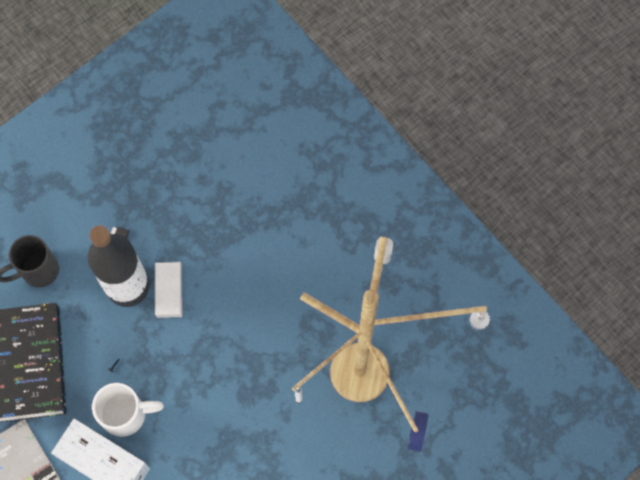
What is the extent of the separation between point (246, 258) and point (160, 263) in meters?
0.150

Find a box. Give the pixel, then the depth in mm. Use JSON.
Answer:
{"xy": [97, 455], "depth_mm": 2080}

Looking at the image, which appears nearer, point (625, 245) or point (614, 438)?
point (614, 438)

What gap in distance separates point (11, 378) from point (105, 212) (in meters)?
0.336

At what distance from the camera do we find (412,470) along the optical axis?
2.148 m

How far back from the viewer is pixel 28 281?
220.9 centimetres

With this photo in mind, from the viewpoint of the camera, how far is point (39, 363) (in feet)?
7.108

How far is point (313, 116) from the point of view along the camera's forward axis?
2335 mm

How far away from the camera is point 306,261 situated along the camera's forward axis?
2.254m

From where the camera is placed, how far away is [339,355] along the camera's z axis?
7.188ft

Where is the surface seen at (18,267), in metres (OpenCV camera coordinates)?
(-0.519, 0.047, 2.211)

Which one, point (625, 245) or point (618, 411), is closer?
point (618, 411)

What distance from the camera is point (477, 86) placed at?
10.474 ft

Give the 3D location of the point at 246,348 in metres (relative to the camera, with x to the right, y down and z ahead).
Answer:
(-0.126, 0.186, 2.209)

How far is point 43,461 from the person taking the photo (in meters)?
2.141

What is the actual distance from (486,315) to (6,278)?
2.781 feet

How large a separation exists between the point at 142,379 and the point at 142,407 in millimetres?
93
